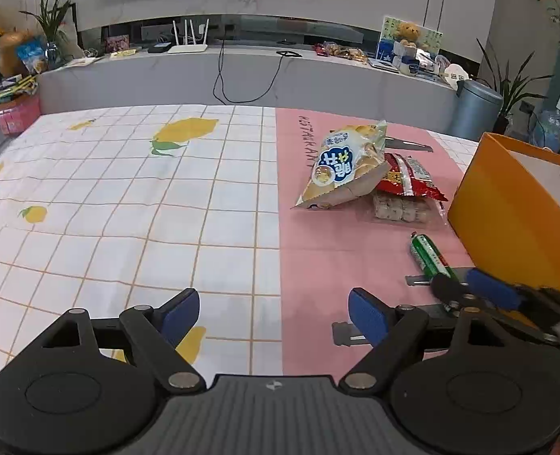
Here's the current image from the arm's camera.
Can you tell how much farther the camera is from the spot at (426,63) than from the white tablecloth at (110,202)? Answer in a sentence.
Measured from the camera, the spot at (426,63) sits behind the white tablecloth at (110,202) by 105 centimeters.
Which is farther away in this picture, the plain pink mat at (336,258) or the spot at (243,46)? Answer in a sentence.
Comparing the plain pink mat at (336,258) with the spot at (243,46), the object at greater depth is the spot at (243,46).
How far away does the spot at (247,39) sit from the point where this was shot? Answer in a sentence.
The spot at (247,39) lies at roughly 141 centimeters from the camera.
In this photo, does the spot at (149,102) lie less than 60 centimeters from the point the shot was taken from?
no
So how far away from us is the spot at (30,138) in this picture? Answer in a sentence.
From the viewpoint of this photo, the spot at (30,138) is 38 centimeters away.
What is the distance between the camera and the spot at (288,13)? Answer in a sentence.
Seen from the camera, the spot at (288,13) lies at a depth of 129 centimeters.
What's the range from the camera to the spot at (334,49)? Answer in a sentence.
Measured from the camera, the spot at (334,49) is 138 centimeters away.
